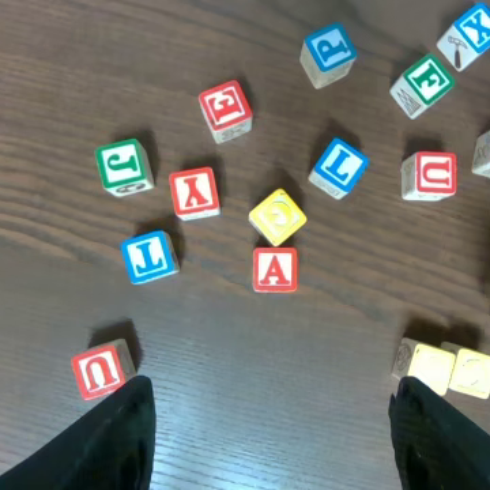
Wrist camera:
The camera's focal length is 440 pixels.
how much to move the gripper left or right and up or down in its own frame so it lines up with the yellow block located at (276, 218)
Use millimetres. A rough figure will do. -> 5 mm to the right, 47 mm down
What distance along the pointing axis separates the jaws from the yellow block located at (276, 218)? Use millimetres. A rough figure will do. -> 215 mm
